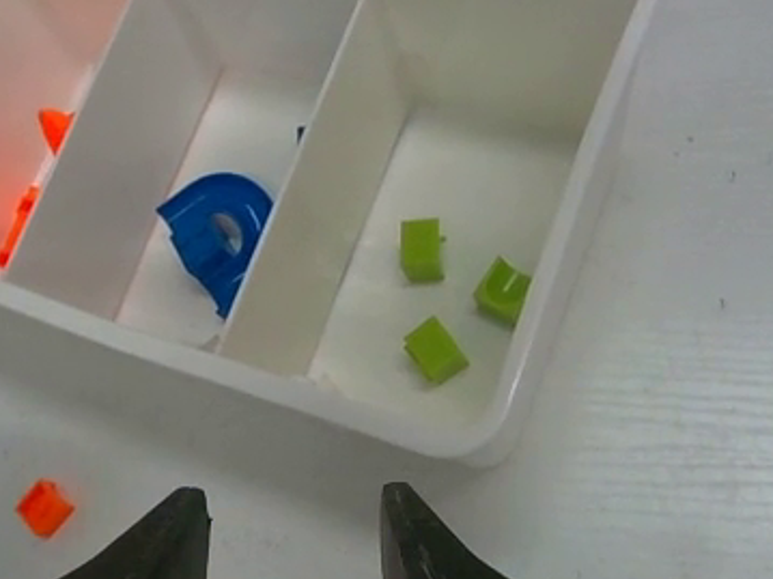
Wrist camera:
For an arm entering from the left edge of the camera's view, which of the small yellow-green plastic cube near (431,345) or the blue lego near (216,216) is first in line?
the blue lego
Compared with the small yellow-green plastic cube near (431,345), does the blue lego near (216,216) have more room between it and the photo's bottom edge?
yes
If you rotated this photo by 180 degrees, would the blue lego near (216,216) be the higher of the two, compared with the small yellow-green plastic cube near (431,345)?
no
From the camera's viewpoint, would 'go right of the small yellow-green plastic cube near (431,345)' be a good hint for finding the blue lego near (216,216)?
no
